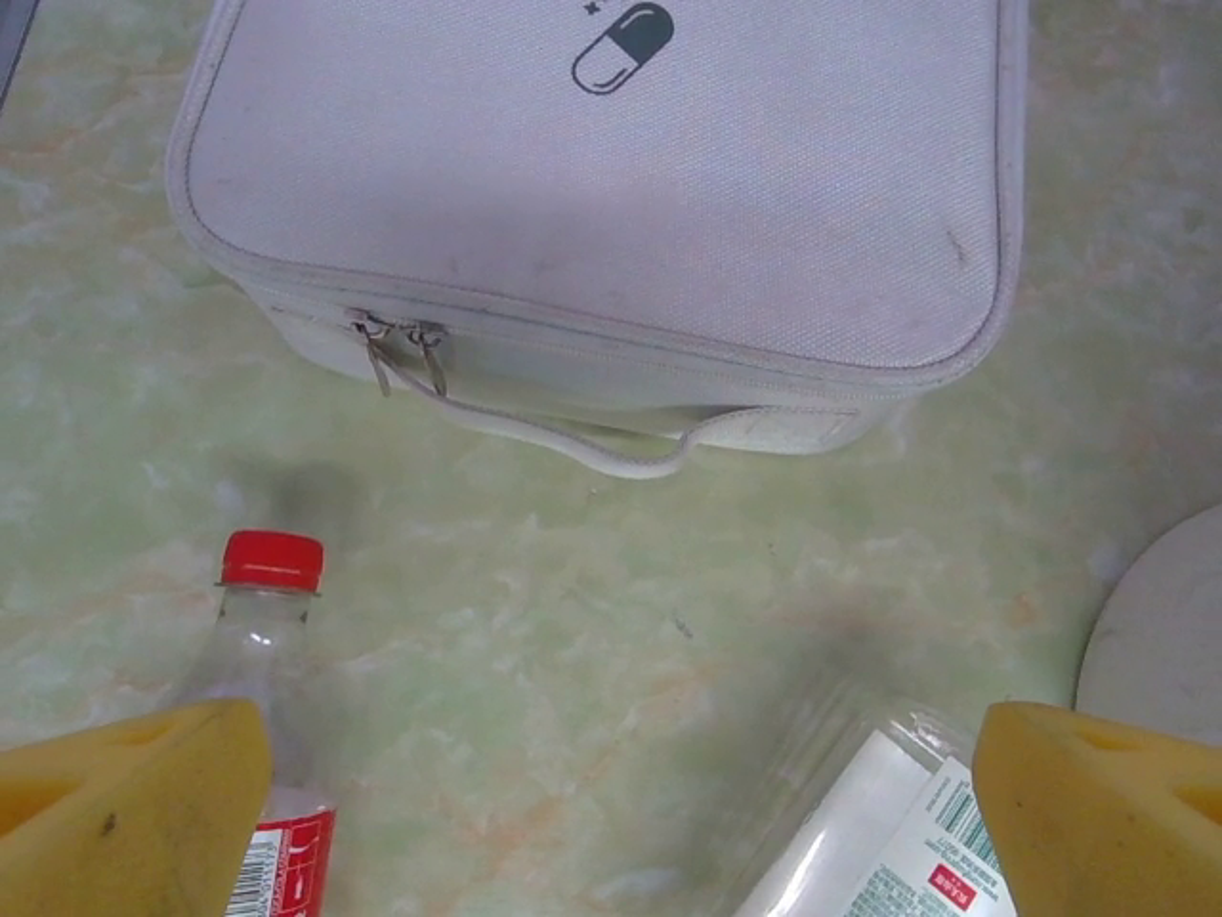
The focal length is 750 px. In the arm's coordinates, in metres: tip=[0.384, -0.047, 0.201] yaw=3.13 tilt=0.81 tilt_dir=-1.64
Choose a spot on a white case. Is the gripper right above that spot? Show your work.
White case: pixel (697, 220)
Where the gripper would land: (589, 690)
Gap right in the image ≈ 0.026 m
Gap up in the image ≈ 0.131 m
Image right, in the arm's axes = (cos(yaw), sin(yaw)) = (cos(3.13), sin(3.13)) = (-1.000, 0.012)
Image up, in the arm's axes = (-sin(yaw), cos(yaw)) = (-0.012, -1.000)
Move = gap right × image right + gap up × image up = 0.026 × (-1.000, 0.012) + 0.131 × (-0.012, -1.000) = (-0.028, -0.131) m
New position = tip + move = (0.384, -0.047) + (-0.028, -0.131) = (0.356, -0.178) m
Length of the move = √((-0.028)² + (-0.131)²) = 0.134 m
Lined up (within 0.02 m)? 0.134 ≥ 0.02, so no
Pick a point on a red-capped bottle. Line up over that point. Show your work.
Red-capped bottle: pixel (256, 654)
Where the gripper would land: (589, 690)
Gap right in the image ≈ -0.119 m
Gap up in the image ≈ 0.010 m
Image right, in the arm's axes = (cos(yaw), sin(yaw)) = (cos(3.13), sin(3.13)) = (-1.000, 0.012)
Image up, in the arm's axes = (-sin(yaw), cos(yaw)) = (-0.012, -1.000)
Move = gap right × image right + gap up × image up = -0.119 × (-1.000, 0.012) + 0.010 × (-0.012, -1.000) = (0.119, -0.011) m
New position = tip + move = (0.384, -0.047) + (0.119, -0.011) = (0.503, -0.058) m
Length of the move = √(0.119² + (-0.011)²) = 0.120 m
Lined up already (within 0.02 m)? 0.120 ≥ 0.02, so no
